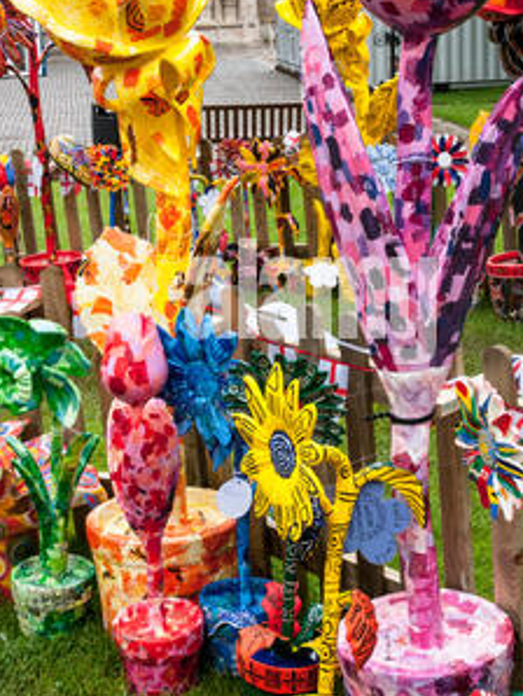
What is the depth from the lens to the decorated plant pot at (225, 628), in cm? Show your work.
Edge pixels: (233, 577), (233, 676)
Real size parallel to the image plane ≈ 28.3 cm
Size in the image = 676 - 577 = 99 px
Focal length ≈ 1070 px
Distance from the camera = focal length · real size / size in the image = 1070 · 28.3 / 99 = 305.9 cm
